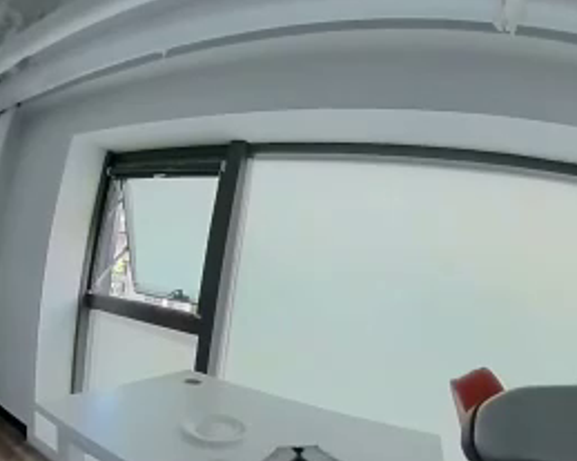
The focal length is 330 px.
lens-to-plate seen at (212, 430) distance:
65 cm
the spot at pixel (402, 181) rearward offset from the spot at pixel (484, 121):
31 cm
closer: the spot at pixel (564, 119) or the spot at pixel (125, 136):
The spot at pixel (564, 119)
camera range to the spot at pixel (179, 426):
66 cm
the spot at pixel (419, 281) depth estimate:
124 cm
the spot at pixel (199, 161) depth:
169 cm
